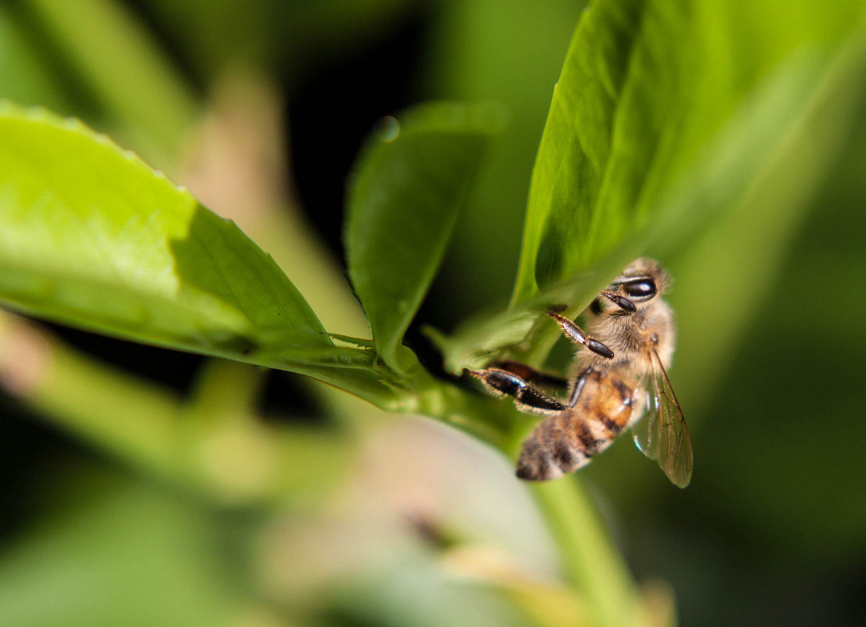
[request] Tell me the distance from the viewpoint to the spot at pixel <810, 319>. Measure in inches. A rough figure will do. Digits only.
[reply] 3
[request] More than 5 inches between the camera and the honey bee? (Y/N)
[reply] N.
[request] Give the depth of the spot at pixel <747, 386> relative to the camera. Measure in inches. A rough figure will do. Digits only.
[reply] 3
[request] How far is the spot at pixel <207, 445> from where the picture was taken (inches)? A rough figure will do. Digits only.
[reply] 3
